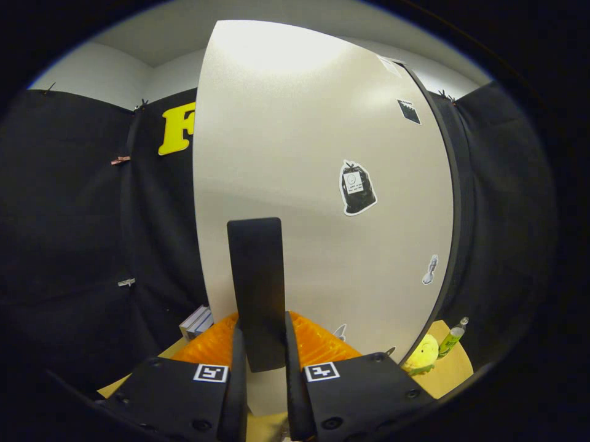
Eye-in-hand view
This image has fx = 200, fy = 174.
Need depth of the spot at pixel (183, 366) from the camera. Report lengths in cm. No need to be exact. Digits only. 5
Depth reading at the white shoe cabinet door at (299, 153) in cm? No need to be exact. Digits only. 14
Range to the spot at pixel (239, 264) in cm? No need to be exact. Digits only. 11
Could you estimate how far the spot at pixel (266, 111) is from the camera in cm? No need to be exact. Digits only. 13
The spot at pixel (121, 309) vs the spot at pixel (295, 155): is the first one farther from the camera? Yes or no? Yes
How far away does the spot at pixel (115, 207) sit from the point where this was shot in cm? No need to be exact. Digits only. 64
How far do you reckon the spot at pixel (166, 326) is from the white shoe cabinet door at (299, 153) in cm? No need to be exact. Digits only. 109
Distance between the spot at pixel (266, 111) and the spot at pixel (239, 264) please
Report lengths in cm. No need to be exact. Digits only. 13
